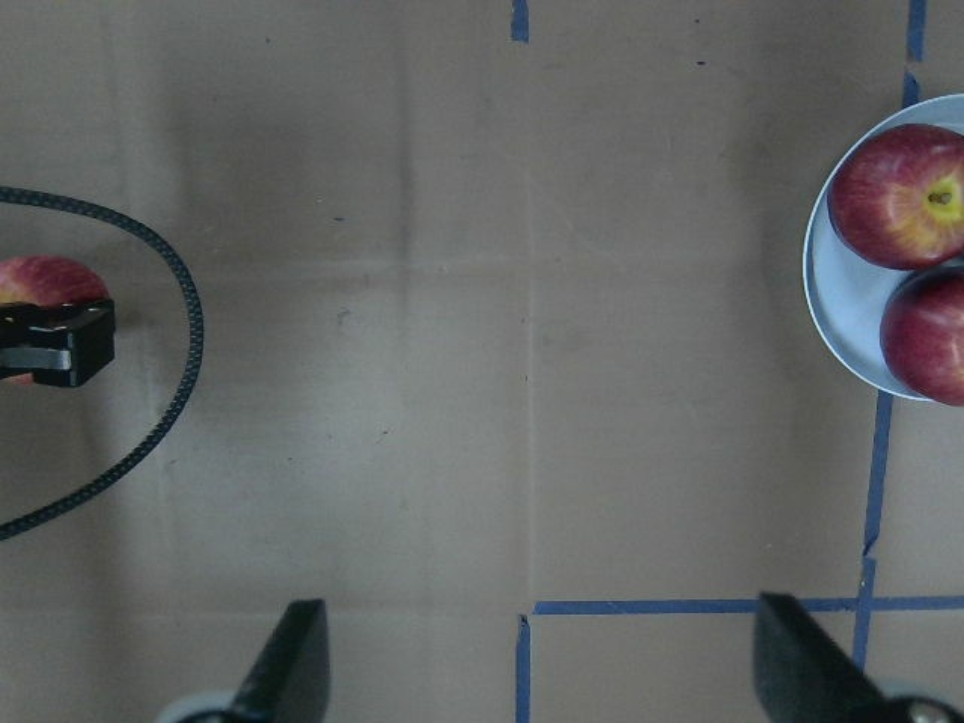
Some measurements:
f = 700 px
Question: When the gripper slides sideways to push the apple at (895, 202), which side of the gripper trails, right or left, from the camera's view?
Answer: left

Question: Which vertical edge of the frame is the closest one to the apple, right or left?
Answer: right

